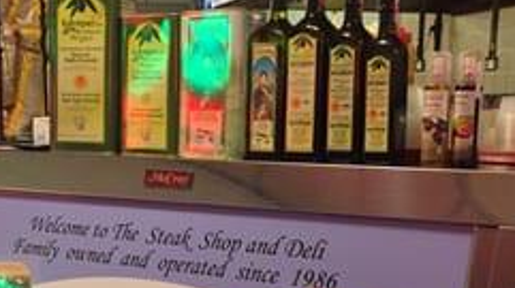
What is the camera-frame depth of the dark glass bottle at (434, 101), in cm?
134.5
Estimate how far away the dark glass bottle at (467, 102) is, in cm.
131.4
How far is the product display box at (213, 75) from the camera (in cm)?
147.8
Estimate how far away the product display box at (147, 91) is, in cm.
155.9
